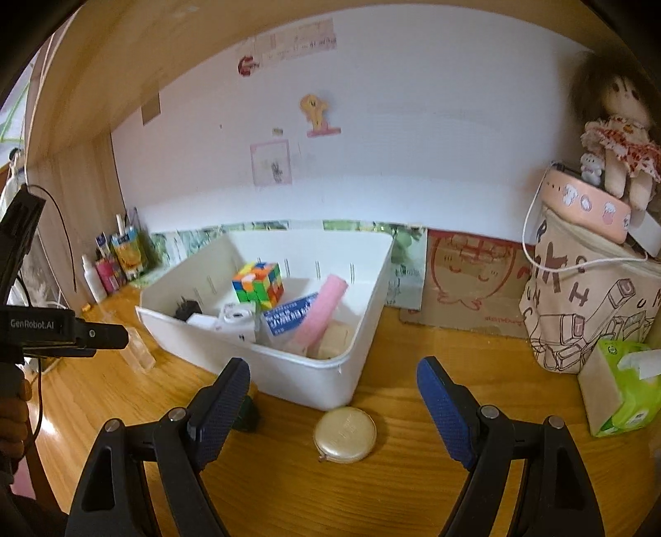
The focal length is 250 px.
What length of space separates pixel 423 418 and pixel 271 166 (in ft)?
1.268

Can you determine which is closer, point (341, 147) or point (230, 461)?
point (230, 461)

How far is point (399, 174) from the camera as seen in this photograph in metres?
0.301

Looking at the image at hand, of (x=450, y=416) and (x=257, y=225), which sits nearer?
(x=450, y=416)

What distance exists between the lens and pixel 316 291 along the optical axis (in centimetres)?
39.9

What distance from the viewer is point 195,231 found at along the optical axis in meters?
0.471

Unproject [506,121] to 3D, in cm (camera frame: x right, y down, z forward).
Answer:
(21.3, -21.1, 20.9)

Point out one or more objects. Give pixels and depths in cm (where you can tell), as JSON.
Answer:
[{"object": "green tissue pack", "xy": [624, 388]}, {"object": "white bin", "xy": [289, 372], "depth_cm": 18.8}, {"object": "colourful puzzle cube", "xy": [259, 285], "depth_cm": 34.1}, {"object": "round gold compact", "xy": [345, 434], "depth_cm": 18.2}, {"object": "clear plastic box", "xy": [139, 351]}, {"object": "doll", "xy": [616, 136]}]

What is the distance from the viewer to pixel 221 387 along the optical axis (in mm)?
83

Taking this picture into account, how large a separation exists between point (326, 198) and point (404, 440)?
1.045 ft

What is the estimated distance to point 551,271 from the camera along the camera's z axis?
0.205 metres

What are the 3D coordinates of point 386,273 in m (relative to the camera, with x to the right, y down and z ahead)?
(0.063, -0.023, 0.307)

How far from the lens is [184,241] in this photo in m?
0.504

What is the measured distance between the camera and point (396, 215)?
0.332m

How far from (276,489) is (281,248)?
0.354 m

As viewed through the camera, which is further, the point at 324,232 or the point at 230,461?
the point at 324,232

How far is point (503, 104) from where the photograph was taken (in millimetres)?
198

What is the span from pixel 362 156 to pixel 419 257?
16.2 cm
